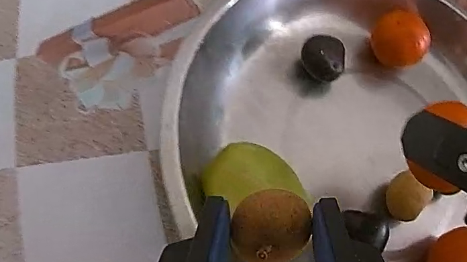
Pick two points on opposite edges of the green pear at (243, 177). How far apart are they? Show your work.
Actual size ≈ 3.8 cm
Endpoints: (201, 181), (294, 173)
Apparent size = √((294 − 201)² + (181 − 173)²) = 93 px
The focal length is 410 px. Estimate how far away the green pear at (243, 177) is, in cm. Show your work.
Distance from the camera = focal length × actual size ÷ apparent size = 410 × 3.8 ÷ 93 = 16.8 cm
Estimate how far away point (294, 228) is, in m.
0.12
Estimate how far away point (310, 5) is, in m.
0.24
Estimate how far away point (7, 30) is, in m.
0.20
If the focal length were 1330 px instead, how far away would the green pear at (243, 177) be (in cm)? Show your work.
Distance from the camera = focal length × actual size ÷ apparent size = 1330 × 3.8 ÷ 93 = 54.3 cm
